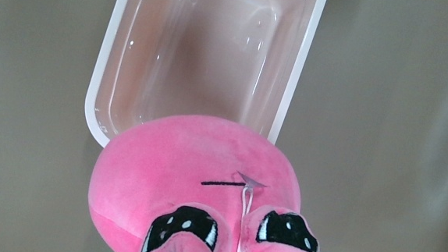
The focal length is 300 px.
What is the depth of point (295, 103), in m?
0.51
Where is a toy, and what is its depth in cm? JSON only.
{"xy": [196, 189], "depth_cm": 19.4}
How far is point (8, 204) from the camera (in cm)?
50.5
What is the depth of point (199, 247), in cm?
15.5
